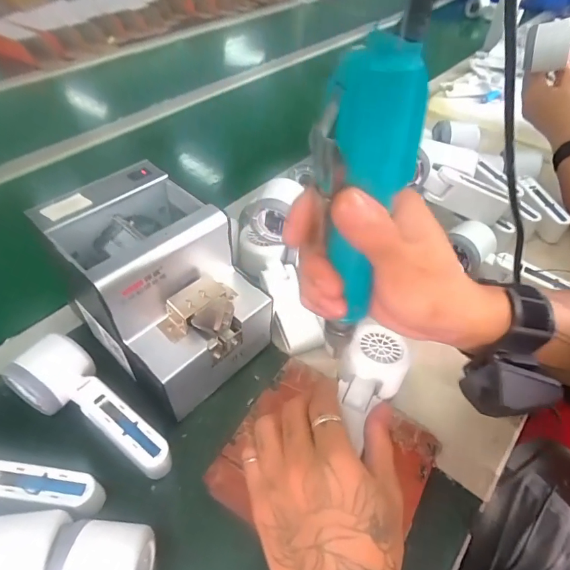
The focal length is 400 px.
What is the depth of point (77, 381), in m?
0.314
